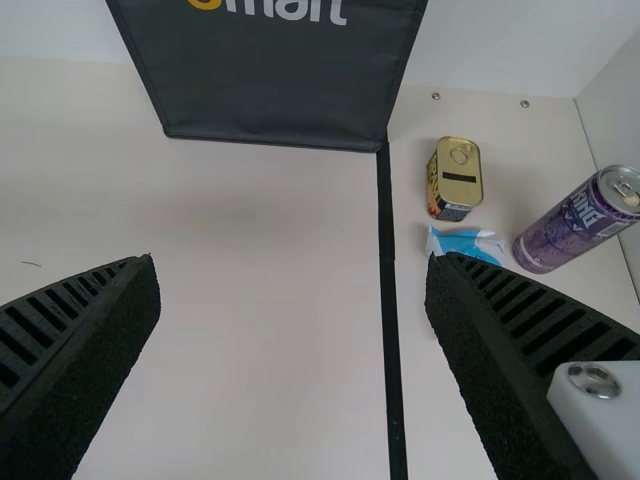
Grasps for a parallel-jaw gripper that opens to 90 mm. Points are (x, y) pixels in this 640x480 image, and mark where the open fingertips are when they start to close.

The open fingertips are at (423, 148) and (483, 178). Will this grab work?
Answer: Yes

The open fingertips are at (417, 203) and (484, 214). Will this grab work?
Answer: Yes

